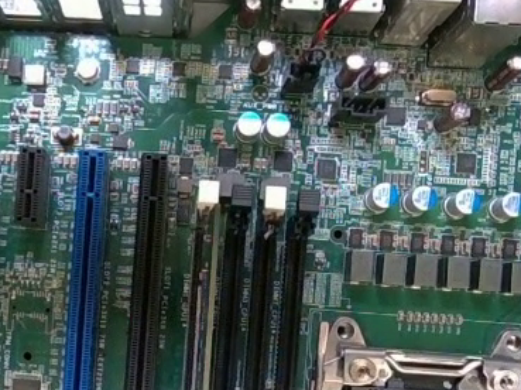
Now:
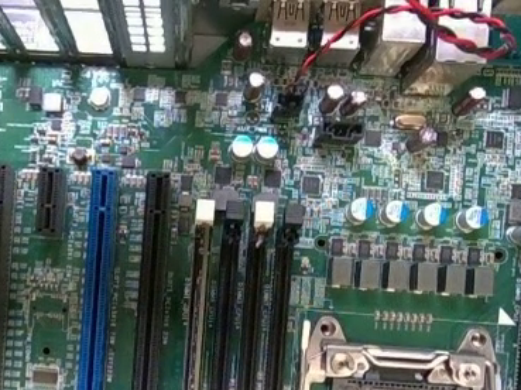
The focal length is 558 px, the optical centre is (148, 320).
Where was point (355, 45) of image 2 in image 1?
[378, 8]
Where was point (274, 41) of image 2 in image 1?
[286, 3]
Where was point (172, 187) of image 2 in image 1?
[170, 170]
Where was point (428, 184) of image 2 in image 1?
[458, 168]
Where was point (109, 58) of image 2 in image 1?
[98, 25]
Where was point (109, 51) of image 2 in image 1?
[98, 16]
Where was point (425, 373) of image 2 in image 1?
[455, 381]
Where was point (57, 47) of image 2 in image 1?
[39, 11]
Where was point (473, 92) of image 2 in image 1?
[512, 62]
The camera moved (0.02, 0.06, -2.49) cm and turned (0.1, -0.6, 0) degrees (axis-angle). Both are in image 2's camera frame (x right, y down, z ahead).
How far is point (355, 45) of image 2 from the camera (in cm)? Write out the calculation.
In image 1: (378, 8)
Lens distortion: small
Corrected for the turn = (378, 8) rotated by (-0.1, 0.6, 0) degrees = (385, 8)
Shift in y = 8 - 45 = -37 px
Pixels from centre = 8 - 320 = -312 px
Depth = (focal length · move down - pixels from centre · move ahead) / shift = (558 · 0.06 - (-312) · (-2.49)) / (-37) = (33.48 - 776.88) / (-37) = -743.4 / (-37) = 20.1 cm
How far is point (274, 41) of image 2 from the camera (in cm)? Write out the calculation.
In image 1: (286, 3)
Lens distortion: small
Corrected for the turn = (286, 3) rotated by (-0.1, 0.6, 0) degrees = (292, 3)
Shift in y = 3 - 41 = -38 px
Pixels from centre = 3 - 320 = -317 px
Depth = (focal length · move down - pixels from centre · move ahead) / shift = (558 · 0.06 - (-317) · (-2.49)) / (-38) = (33.48 - 789.33) / (-38) = -755.85 / (-38) = 19.9 cm
